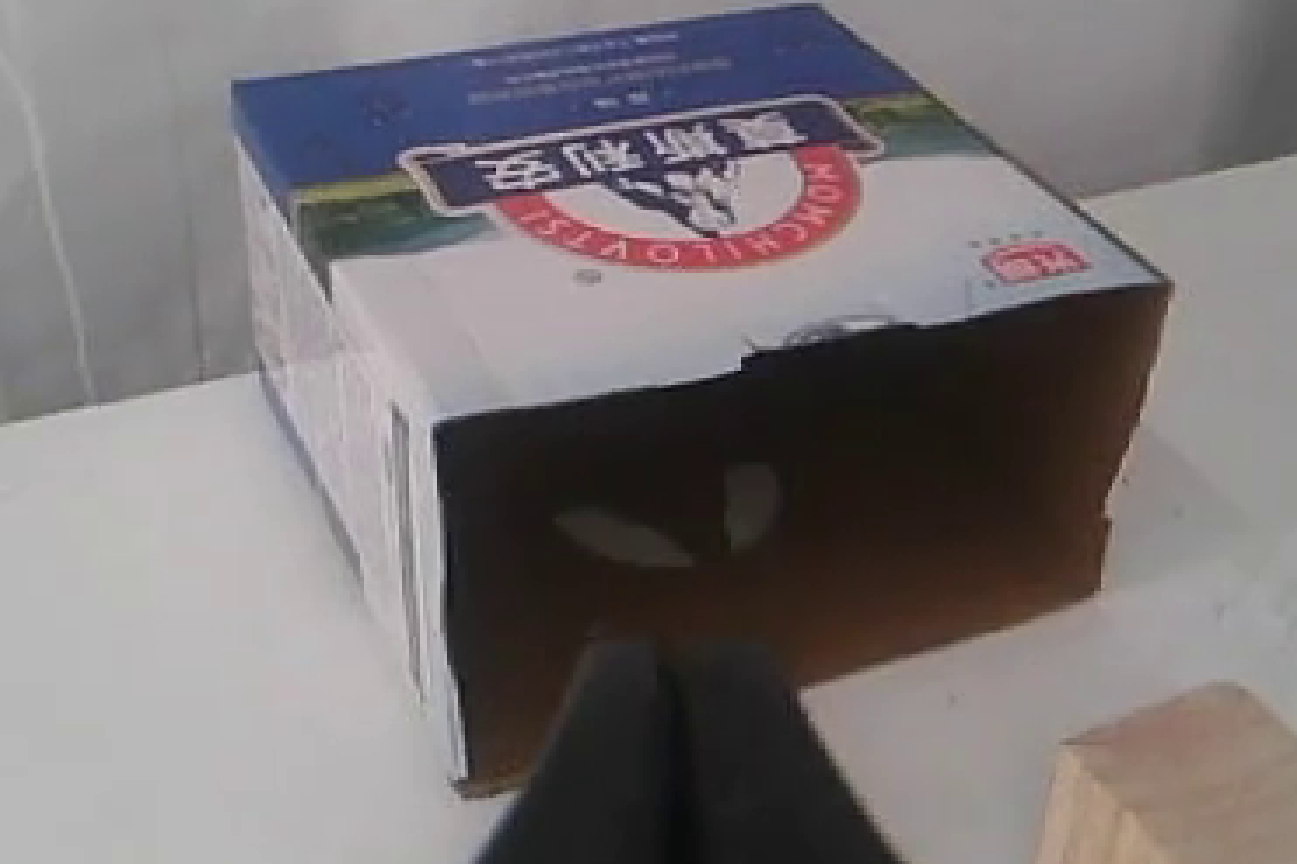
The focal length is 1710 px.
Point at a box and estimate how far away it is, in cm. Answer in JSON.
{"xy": [669, 330], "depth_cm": 48.3}
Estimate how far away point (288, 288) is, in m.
0.574
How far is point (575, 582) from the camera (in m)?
0.507
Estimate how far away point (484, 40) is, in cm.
73.8
